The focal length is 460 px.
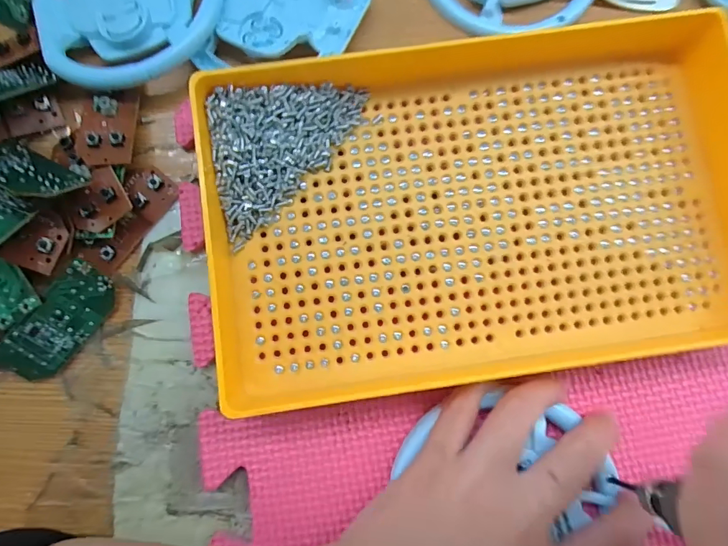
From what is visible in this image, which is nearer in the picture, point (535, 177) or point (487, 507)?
point (487, 507)

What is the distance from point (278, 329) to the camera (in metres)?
0.213

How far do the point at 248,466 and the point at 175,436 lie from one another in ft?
0.134

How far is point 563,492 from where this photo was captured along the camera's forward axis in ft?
0.584

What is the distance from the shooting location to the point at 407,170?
22.1cm

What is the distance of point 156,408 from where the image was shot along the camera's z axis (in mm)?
228

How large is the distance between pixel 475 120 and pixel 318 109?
0.078 metres

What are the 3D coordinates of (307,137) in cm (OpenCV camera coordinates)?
(-2.7, -6.4, 21.3)

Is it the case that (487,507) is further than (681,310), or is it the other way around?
(681,310)

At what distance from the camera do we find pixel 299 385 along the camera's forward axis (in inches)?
8.16

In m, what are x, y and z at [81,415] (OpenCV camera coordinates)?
(-0.138, 0.069, 0.226)

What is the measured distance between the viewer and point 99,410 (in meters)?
0.225

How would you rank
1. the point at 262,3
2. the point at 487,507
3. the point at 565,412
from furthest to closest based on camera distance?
the point at 262,3 > the point at 565,412 > the point at 487,507

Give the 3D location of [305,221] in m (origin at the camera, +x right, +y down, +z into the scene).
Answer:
(-0.028, -0.025, 0.218)

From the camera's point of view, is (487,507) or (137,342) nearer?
(487,507)

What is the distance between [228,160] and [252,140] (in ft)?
0.048

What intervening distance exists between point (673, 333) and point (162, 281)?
0.249 metres

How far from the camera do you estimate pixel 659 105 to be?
0.754 feet

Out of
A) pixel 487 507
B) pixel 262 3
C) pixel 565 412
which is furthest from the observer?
pixel 262 3

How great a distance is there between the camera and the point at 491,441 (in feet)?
0.605

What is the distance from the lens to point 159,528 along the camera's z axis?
22.0 centimetres

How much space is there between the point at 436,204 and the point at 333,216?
0.050m

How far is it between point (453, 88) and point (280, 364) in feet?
0.522
